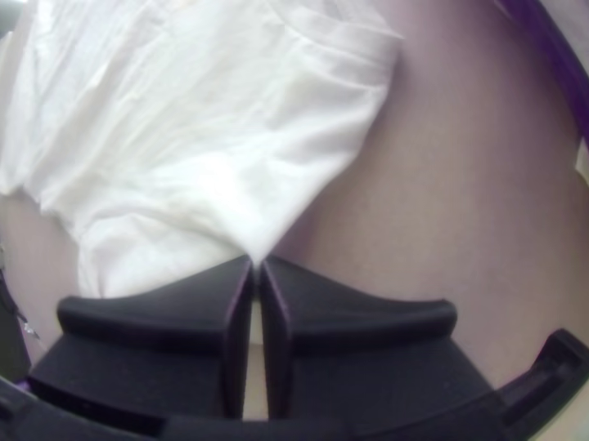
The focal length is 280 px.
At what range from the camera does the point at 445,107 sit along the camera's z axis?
0.12 meters

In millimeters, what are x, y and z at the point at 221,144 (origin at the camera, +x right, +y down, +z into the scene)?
(-42, -44, 153)

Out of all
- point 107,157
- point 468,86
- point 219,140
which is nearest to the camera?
point 468,86

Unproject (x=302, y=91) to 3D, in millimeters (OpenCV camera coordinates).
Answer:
(5, -65, 132)

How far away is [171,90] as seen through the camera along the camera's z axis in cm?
16.4

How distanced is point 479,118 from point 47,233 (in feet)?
1.36

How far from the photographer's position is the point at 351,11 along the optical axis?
128 millimetres

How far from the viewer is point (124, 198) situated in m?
0.17

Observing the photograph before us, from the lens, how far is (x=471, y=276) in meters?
0.13

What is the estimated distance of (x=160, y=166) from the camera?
0.17 m

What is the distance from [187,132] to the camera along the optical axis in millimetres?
161

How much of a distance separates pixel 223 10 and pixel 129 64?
8.9 centimetres

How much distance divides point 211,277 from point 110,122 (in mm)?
191

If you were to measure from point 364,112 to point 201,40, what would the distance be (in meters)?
0.12

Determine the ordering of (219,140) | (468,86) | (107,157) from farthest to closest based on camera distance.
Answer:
(107,157)
(219,140)
(468,86)

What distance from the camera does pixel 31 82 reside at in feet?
0.79

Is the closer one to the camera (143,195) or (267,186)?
(267,186)

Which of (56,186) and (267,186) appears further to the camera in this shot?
(56,186)

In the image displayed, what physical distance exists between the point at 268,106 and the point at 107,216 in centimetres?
14.8

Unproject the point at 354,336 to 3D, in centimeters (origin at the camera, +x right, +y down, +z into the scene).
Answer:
(1.0, 1.8, 4.1)

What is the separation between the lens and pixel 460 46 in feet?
0.37

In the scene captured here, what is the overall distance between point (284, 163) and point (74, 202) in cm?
19.5

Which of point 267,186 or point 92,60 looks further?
point 92,60
